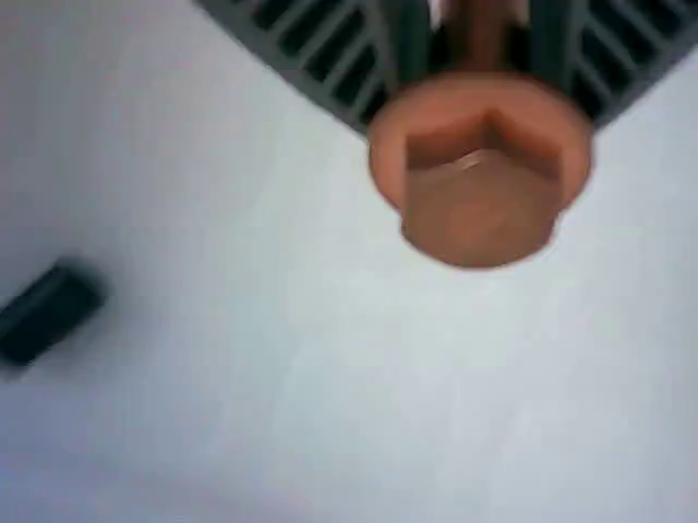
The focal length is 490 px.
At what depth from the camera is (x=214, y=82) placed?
1.006 feet

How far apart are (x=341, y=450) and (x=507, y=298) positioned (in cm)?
14.0

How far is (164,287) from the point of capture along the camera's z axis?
0.984 feet

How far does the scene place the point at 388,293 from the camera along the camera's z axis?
0.31 metres

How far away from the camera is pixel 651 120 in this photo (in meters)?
0.33

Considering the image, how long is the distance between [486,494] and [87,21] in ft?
1.23

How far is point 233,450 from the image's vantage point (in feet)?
0.95

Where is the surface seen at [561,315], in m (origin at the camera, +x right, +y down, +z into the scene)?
(0.136, 0.034, 0.316)

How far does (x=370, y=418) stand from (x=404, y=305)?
7.2 cm

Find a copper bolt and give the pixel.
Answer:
(480,180)

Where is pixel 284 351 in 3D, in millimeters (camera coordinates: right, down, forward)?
(-39, 55, 301)

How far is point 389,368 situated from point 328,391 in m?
0.04

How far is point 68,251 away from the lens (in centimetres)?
29.6

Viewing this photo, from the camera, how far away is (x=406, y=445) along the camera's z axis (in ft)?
0.98

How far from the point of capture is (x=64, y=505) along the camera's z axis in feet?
0.91
